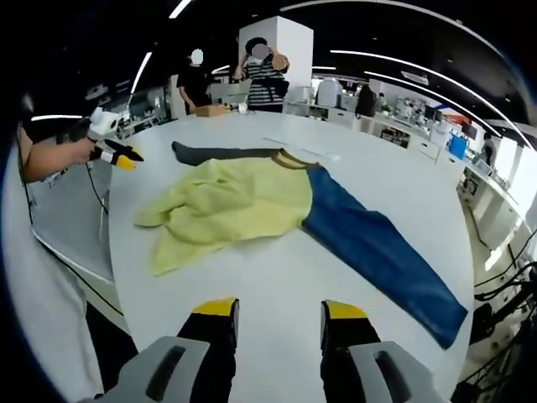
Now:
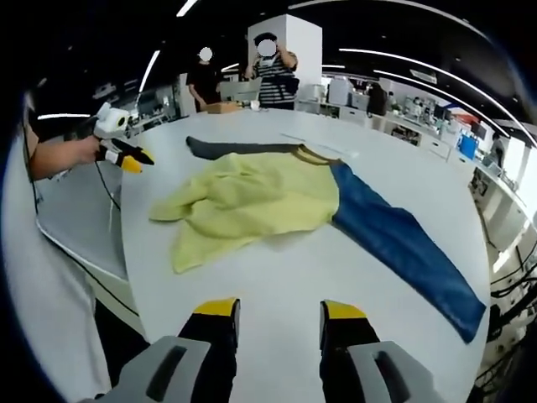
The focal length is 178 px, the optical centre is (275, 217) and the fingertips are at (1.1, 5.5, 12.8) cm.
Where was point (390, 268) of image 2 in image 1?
[358, 272]
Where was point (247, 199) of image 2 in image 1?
[221, 206]
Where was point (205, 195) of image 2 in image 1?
[183, 202]
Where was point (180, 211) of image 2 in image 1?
[160, 218]
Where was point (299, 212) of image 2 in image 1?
[270, 218]
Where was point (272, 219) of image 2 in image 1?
[241, 226]
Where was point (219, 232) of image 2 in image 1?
[193, 238]
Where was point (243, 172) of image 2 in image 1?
[220, 179]
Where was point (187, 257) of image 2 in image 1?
[164, 261]
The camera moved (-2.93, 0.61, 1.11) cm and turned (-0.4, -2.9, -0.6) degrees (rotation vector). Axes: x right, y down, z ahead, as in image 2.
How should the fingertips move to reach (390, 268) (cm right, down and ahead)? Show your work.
Same point in image 1: (358, 272)
Lens distortion: too large to triangulate
Depth ≈ 18.3 cm
Right of the camera ≈ 14.4 cm
Down from the camera ≈ 6.3 cm
From the fingertips = (right, down, depth) - fingertips = (14.4, 6.3, 18.3) - (1.1, 5.5, 12.8) = (13.3, 0.8, 5.5) cm
Between the fingers? no
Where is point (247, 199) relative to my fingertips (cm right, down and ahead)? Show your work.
Same point in image 1: (221, 206)
Lens distortion: too large to triangulate
Depth ≈ 24.6 cm
Right of the camera = (x - centre x) · depth / focal length = (247 - 275) · 24.6 / 178 = -3.9 cm
Down from the camera = (y - centre y) · depth / focal length = (199 - 217) · 24.6 / 178 = -2.5 cm
From the fingertips = (right, down, depth) - fingertips = (-3.9, -2.5, 24.6) - (1.1, 5.5, 12.8) = (-5.0, -8.0, 11.8) cm
Between the fingers? no
